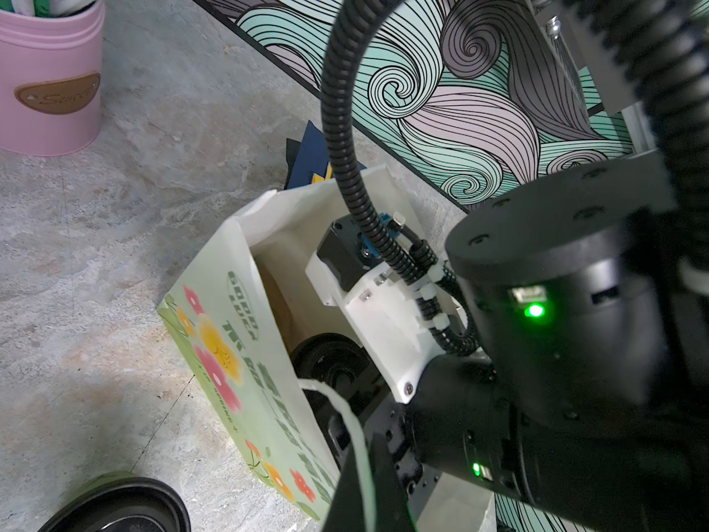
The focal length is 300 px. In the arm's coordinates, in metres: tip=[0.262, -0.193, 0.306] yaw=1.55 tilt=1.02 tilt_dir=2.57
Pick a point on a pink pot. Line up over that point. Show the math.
Pink pot: at (8, 52)
Spot straight below the gripper: (171, 407)
Offset right in the image ~ -0.150 m
Offset up in the image ~ 0.205 m
Image right, in the arm's axes = (cos(yaw), sin(yaw)) = (cos(1.55), sin(1.55)) = (0.021, 1.000)
Image up, in the arm's axes = (-sin(yaw), cos(yaw)) = (-1.000, 0.021)
Move = offset right * image right + offset up * image up = -0.150 * (0.021, 1.000) + 0.205 * (-1.000, 0.021) = (-0.208, -0.146) m
Target = tip + move = (0.262, -0.193) + (-0.208, -0.146) = (0.054, -0.339) m
Distance to move = sqrt((-0.208)**2 + (-0.146)**2) = 0.254 m
Already lined up (within 0.02 m)? 0.254 >= 0.02, so no
